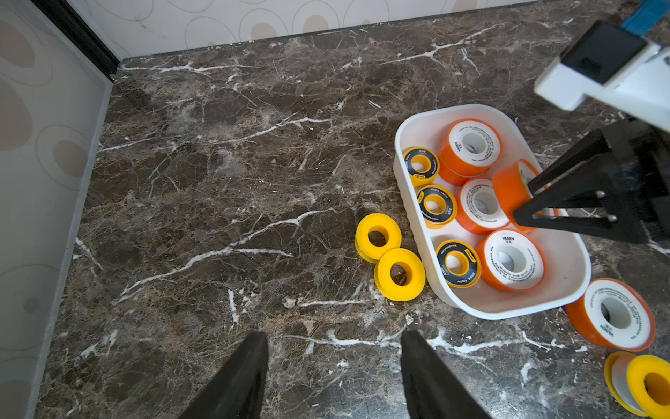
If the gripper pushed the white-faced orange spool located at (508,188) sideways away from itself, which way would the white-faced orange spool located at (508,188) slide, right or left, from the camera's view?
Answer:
Right
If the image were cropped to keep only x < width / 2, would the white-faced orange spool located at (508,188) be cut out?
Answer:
Yes
